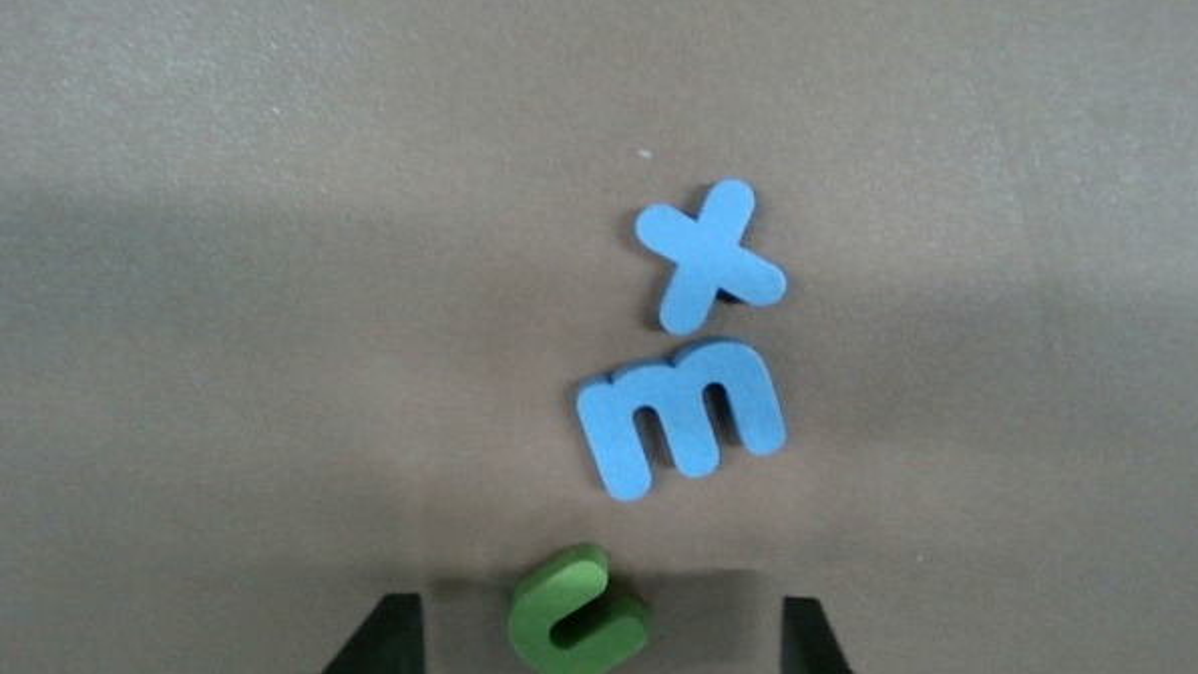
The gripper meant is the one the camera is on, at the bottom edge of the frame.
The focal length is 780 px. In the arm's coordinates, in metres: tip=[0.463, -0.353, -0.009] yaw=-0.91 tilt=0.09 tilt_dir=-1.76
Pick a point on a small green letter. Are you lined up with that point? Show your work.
Small green letter: pixel (573, 634)
Spot straight below the gripper: (600, 655)
Error right in the image ≈ -0.005 m
Error up in the image ≈ 0.008 m
Image right, in the arm's axes = (cos(yaw), sin(yaw)) = (cos(-0.91), sin(-0.91)) = (0.614, -0.790)
Image up, in the arm's axes = (-sin(yaw), cos(yaw)) = (0.790, 0.614)
Move = error right × image right + error up × image up = -0.005 × (0.614, -0.790) + 0.008 × (0.790, 0.614) = (0.003, 0.009) m
Goal = tip + move = (0.463, -0.353) + (0.003, 0.009) = (0.466, -0.344) m
Distance to move = √(0.003² + 0.009²) = 0.009 m
Lined up (within 0.02 m)? 0.009 < 0.02, so yes
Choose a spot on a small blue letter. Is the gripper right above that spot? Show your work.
Small blue letter: pixel (664, 387)
Spot straight below the gripper: (600, 655)
Error right in the image ≈ 0.013 m
Error up in the image ≈ 0.059 m
Image right, in the arm's axes = (cos(yaw), sin(yaw)) = (cos(-0.91), sin(-0.91)) = (0.614, -0.790)
Image up, in the arm's axes = (-sin(yaw), cos(yaw)) = (0.790, 0.614)
Move = error right × image right + error up × image up = 0.013 × (0.614, -0.790) + 0.059 × (0.790, 0.614) = (0.055, 0.026) m
Goal = tip + move = (0.463, -0.353) + (0.055, 0.026) = (0.518, -0.327) m
Distance to move = √(0.055² + 0.026²) = 0.061 m
Lined up (within 0.02 m)? 0.061 ≥ 0.02, so no
